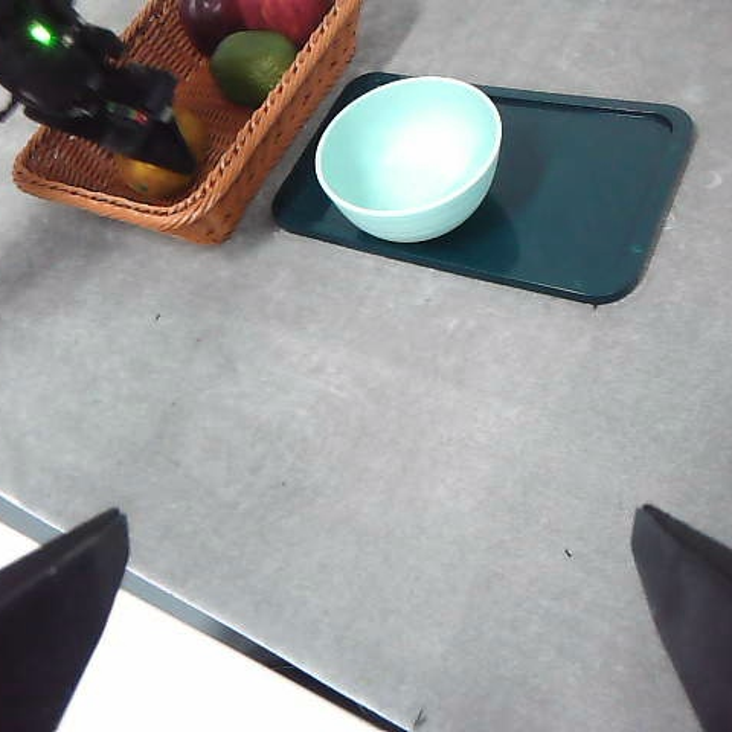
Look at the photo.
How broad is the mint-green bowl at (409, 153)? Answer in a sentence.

It's about 119 millimetres across.

